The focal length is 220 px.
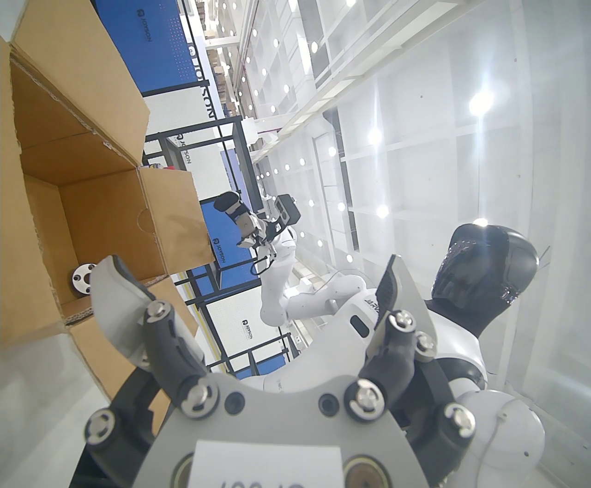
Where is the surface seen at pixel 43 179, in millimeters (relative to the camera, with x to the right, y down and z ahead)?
(-414, -119, 352)

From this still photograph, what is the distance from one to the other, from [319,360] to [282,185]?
292.41 inches

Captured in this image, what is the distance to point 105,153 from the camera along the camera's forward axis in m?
0.35

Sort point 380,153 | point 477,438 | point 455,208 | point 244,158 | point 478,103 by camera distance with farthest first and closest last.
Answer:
1. point 380,153
2. point 455,208
3. point 478,103
4. point 244,158
5. point 477,438

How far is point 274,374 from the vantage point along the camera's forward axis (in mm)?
543

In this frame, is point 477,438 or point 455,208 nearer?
point 477,438

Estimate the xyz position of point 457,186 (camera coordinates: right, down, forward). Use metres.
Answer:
(2.328, -0.821, 2.831)

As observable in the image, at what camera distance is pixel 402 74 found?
3035 millimetres

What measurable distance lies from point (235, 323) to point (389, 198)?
342.8 cm

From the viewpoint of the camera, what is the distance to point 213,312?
3.44 m

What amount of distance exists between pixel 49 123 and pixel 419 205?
13.414 feet

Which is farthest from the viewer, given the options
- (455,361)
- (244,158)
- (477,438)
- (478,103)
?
(478,103)

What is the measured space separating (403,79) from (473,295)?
12.698 ft

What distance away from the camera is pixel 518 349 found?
249.6 centimetres

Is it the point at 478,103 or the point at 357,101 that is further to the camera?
the point at 357,101

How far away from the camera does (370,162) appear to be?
417.6 centimetres

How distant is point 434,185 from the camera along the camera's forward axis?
312.5 centimetres

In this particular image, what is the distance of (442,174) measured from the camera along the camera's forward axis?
9.808 feet

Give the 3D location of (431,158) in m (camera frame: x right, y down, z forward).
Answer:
(2.126, -1.273, 3.050)

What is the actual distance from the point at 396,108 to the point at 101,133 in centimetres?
413.3

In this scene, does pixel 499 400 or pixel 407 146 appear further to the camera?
pixel 407 146

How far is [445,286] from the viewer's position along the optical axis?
0.53 meters

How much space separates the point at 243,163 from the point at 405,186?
337.8cm
